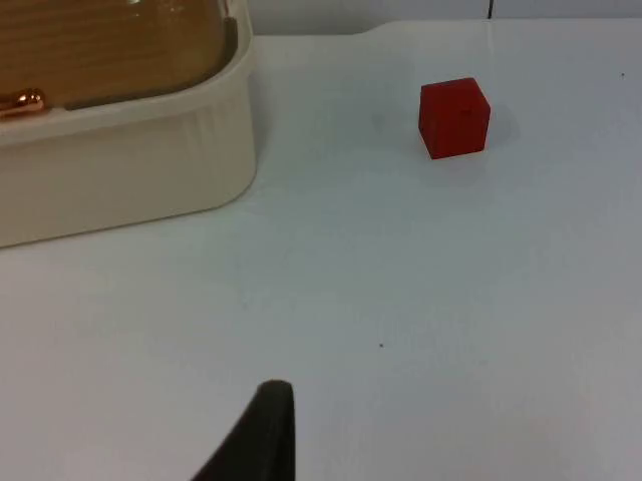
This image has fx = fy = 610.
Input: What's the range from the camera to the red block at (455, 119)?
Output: From the lens, the red block at (455, 119) is about 53.8 cm away.
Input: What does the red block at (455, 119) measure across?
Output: The true width of the red block at (455, 119) is 7.1 cm.
